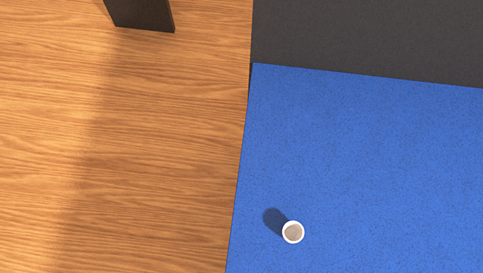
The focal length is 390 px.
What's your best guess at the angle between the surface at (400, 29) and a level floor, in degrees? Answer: 90
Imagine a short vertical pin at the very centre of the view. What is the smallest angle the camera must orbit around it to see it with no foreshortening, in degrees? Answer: 70
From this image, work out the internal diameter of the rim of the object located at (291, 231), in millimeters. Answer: 48
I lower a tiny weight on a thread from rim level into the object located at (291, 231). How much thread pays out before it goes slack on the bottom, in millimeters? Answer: 52
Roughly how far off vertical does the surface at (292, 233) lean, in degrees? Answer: 89
